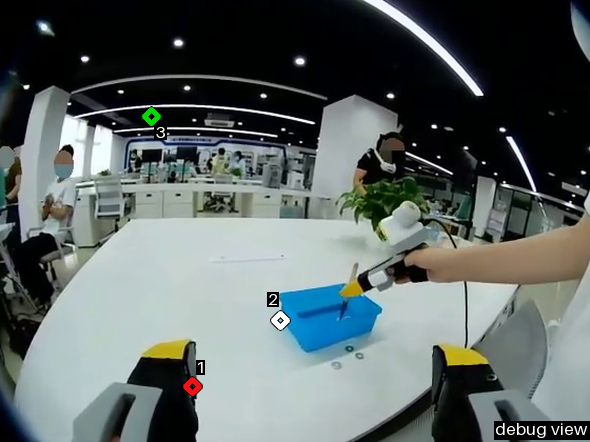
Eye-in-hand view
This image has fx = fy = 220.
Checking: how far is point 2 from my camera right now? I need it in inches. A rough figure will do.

16 inches

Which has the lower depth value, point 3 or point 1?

point 1

